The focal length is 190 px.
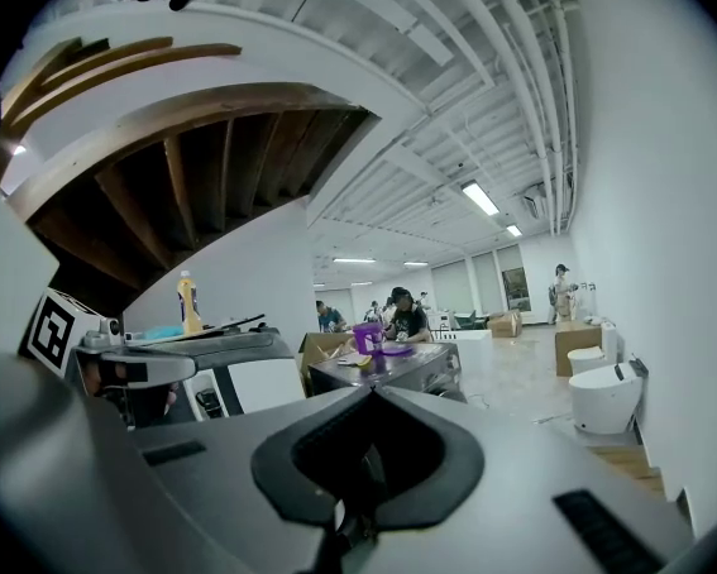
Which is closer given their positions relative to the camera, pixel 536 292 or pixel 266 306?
pixel 266 306

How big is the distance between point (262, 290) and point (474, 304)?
4.83 meters

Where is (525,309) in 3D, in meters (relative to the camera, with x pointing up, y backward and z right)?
(-0.530, -3.845, 4.214)

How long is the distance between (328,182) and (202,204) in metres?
1.13

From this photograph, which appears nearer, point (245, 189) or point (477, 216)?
point (245, 189)

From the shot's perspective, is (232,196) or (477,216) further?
(477,216)

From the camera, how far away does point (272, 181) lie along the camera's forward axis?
1450mm

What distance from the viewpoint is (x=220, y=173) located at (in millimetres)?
876

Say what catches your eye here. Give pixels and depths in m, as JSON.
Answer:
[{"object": "purple cup", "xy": [368, 338], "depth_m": 0.981}]

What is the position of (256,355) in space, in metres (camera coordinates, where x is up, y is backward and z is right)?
(-0.191, -0.491, -0.291)

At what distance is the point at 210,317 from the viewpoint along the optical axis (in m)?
1.43

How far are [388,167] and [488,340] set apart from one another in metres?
3.36

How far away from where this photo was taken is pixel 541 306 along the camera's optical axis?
352.8 cm

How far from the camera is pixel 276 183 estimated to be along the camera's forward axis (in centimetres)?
149.0

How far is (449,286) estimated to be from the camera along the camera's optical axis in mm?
4959

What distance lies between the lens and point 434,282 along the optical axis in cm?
531.4

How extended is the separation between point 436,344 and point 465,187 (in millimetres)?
1853

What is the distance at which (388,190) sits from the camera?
2452mm
